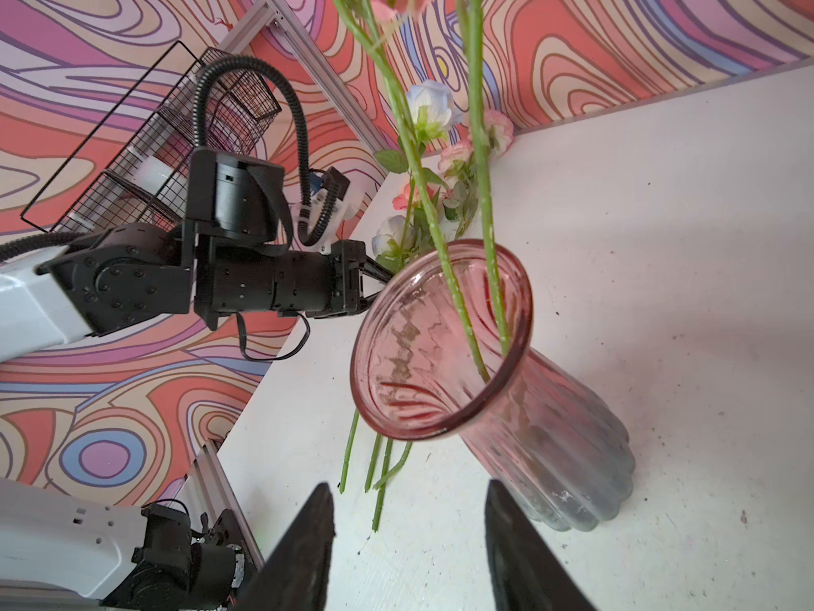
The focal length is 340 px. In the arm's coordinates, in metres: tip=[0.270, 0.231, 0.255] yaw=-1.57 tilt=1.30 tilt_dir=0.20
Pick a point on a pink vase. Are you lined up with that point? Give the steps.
Pink vase: at (542, 431)
Where the gripper would land, going straight down: (602, 590)
Gap right in the picture ≈ 0.020 m, after correcting for the viewing angle (in raw pixels, the point is left of the landing spot)
Gap up in the picture ≈ 0.050 m
Picture right, in the arm's axes = (cos(yaw), sin(yaw)) = (cos(-1.57), sin(-1.57)) = (0.001, -1.000)
Picture up, in the arm's axes = (-sin(yaw), cos(yaw)) = (1.000, 0.001)
Move = gap right * picture right + gap up * picture up = 0.020 * (0.001, -1.000) + 0.050 * (1.000, 0.001) = (0.050, -0.020) m
Goal = tip + move = (0.270, 0.231) + (0.050, -0.020) = (0.320, 0.211) m
Length of the move = sqrt(0.050^2 + (-0.020)^2) = 0.054 m
Lined up (within 0.02 m)? 0.054 >= 0.02, so no
